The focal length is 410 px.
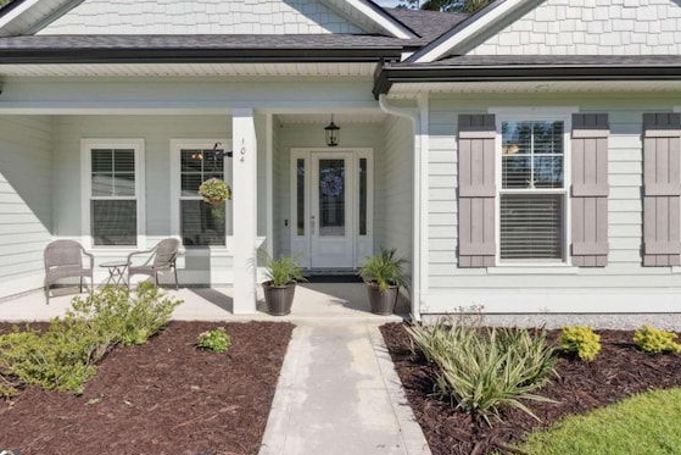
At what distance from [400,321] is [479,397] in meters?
2.14

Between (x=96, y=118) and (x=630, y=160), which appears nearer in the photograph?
(x=630, y=160)

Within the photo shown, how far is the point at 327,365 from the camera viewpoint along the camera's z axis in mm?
3947

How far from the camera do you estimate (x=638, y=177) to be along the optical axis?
4833mm

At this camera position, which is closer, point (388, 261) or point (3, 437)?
point (3, 437)

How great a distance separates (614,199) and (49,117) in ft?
28.2

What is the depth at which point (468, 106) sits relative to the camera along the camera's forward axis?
484cm

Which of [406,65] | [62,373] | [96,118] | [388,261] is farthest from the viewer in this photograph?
[96,118]

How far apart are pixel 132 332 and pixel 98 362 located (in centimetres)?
47

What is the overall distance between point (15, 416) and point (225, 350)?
170cm

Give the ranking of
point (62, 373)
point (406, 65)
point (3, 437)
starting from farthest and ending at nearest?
1. point (406, 65)
2. point (62, 373)
3. point (3, 437)

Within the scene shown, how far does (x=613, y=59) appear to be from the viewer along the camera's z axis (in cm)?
465

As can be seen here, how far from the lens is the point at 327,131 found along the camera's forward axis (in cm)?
786

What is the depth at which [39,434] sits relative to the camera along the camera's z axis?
2.66 metres

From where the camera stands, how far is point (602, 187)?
4808mm

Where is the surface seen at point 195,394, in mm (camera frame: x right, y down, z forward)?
(-1162, 1333, 3268)

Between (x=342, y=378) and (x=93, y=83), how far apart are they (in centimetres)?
481

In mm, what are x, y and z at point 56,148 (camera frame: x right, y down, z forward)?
(-4916, -1373, 6887)

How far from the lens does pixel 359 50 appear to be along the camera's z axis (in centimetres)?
472

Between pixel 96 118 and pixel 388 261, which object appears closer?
pixel 388 261

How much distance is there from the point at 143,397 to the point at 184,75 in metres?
3.85

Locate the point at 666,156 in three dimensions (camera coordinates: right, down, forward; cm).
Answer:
(381, -83, 480)

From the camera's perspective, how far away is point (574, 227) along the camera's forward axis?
15.9ft
